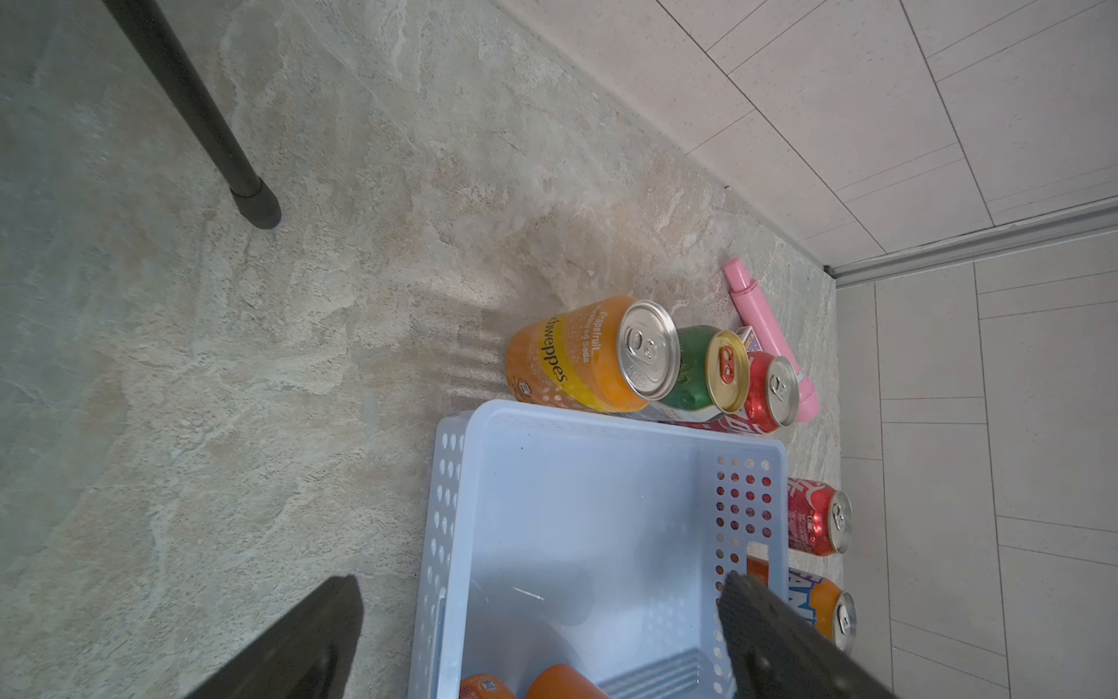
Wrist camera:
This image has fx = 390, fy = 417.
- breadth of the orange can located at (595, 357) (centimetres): 6
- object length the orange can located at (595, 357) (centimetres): 12
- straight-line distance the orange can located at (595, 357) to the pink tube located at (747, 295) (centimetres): 34
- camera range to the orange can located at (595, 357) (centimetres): 21
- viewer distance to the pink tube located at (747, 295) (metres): 0.47
